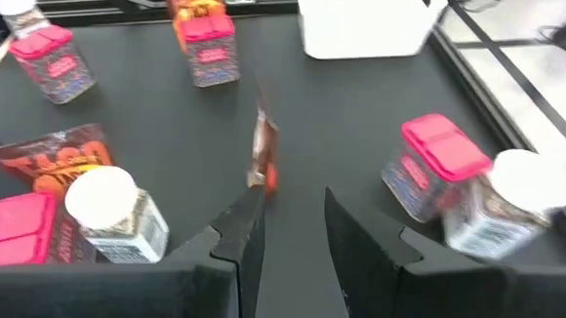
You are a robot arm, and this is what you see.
Splitting the image down the middle, would the right piece hold more or less of the pink box near [29, 233] than the left piece?
Answer:
less
Someone who gets it wrong says the brown foil spice pouch near [49, 160] is on which side of the gripper in the camera view, left or right?
Answer:
right
